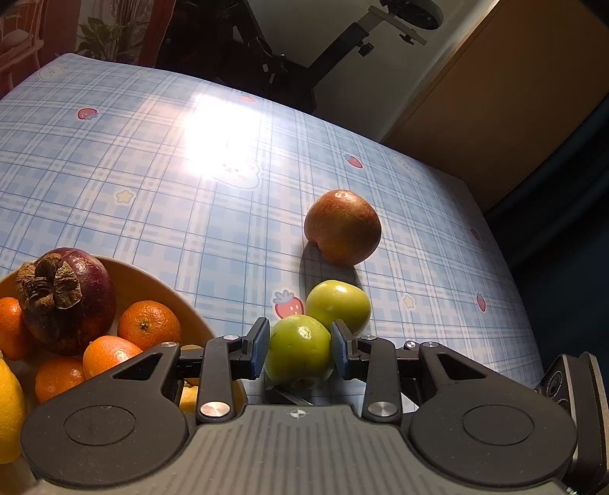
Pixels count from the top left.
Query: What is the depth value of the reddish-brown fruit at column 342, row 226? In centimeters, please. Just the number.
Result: 21.6
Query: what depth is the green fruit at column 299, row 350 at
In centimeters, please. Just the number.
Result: 14.3
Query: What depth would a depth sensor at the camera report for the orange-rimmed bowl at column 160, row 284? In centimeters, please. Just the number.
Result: 15.1
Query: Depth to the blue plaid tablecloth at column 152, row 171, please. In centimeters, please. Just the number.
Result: 22.3
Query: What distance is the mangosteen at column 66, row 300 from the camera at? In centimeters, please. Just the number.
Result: 9.7
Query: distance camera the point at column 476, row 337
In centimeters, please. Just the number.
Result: 29.8
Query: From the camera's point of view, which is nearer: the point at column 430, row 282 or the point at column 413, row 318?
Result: point at column 413, row 318
